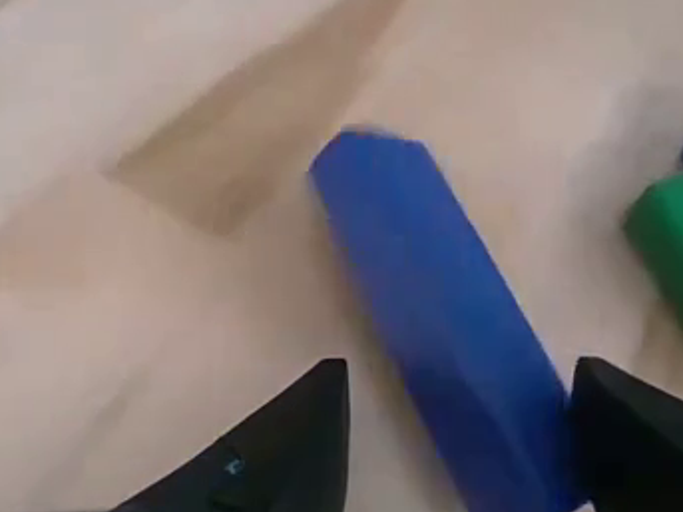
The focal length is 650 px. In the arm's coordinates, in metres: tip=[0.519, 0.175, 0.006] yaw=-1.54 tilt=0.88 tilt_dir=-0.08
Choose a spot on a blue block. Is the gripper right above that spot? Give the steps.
Blue block: pixel (445, 365)
Where the gripper would land: (479, 385)
Gap right in the image: about -0.007 m
Gap up in the image: about 0.000 m
Image right, in the arm's axes = (cos(yaw), sin(yaw)) = (cos(-1.54), sin(-1.54)) = (0.031, -1.000)
Image up, in the arm's axes = (-sin(yaw), cos(yaw)) = (1.000, 0.031)
Move = gap right * image right + gap up * image up = -0.007 * (0.031, -1.000) + 0.000 * (1.000, 0.031) = (0.000, 0.007) m
Goal = tip + move = (0.519, 0.175) + (0.000, 0.007) = (0.519, 0.182) m
Length of the move = sqrt(0.000^2 + 0.007^2) = 0.007 m
Lined up (within 0.02 m)? 0.007 < 0.02, so yes
